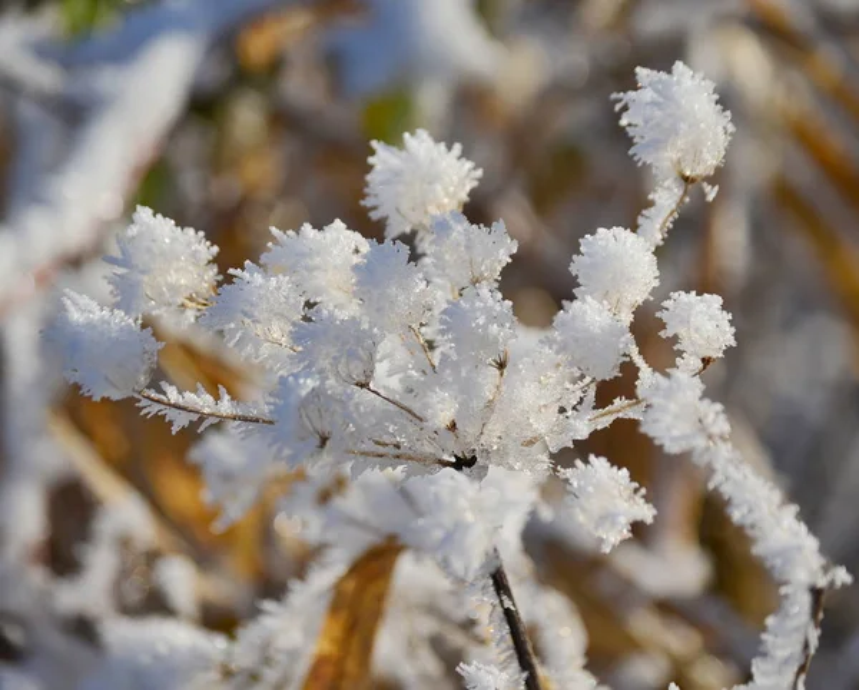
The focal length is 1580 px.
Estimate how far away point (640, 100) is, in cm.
23.4
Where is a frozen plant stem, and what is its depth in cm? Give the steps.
Location: (202, 411)
Endpoints: (136, 394), (274, 423)
Size in the image = sqrt((274 - 136)^2 + (423 - 394)^2) = 141 px
Actual size: about 2.0 cm
Depth = focal length * actual size / size in the image = 1580 * 2.0 / 141 = 22.4 cm
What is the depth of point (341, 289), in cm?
23.4
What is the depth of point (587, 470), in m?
0.237
